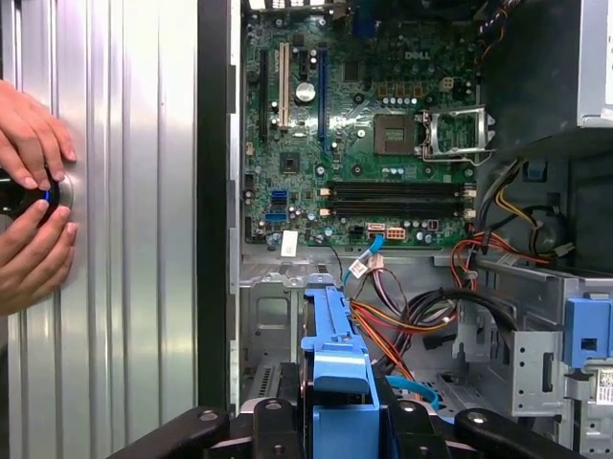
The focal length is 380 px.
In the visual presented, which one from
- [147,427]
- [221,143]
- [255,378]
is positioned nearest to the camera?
[221,143]

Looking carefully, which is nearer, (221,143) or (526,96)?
(221,143)

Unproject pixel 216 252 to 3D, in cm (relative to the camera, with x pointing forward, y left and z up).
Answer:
(24.9, 5.9, -1.2)

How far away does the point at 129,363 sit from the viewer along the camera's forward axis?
16.94 inches

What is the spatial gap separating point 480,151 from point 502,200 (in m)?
0.05

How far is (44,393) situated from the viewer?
426 millimetres

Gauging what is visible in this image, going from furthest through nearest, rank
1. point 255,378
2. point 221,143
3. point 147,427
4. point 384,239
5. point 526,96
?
point 147,427 > point 384,239 > point 255,378 > point 526,96 > point 221,143

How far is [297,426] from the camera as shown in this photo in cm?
10.0

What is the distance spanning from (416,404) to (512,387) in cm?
19.6

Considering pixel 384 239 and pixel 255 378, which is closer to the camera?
pixel 255 378

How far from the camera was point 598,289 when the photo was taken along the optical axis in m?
0.26

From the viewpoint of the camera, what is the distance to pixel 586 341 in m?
0.26

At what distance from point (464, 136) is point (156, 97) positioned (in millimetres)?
338

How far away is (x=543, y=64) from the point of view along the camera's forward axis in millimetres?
297

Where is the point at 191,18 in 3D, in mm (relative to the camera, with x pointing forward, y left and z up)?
(413, 127, 239)

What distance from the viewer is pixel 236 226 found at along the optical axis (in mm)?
255

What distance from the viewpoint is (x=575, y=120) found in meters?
0.26

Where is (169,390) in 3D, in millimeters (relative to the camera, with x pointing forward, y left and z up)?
(430, 157, -179)

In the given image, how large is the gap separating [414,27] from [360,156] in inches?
5.82

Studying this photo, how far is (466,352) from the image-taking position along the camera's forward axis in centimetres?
36.6

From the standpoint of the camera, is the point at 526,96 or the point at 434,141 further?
the point at 434,141

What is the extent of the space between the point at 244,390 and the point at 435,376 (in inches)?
8.41

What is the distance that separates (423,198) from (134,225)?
0.32m
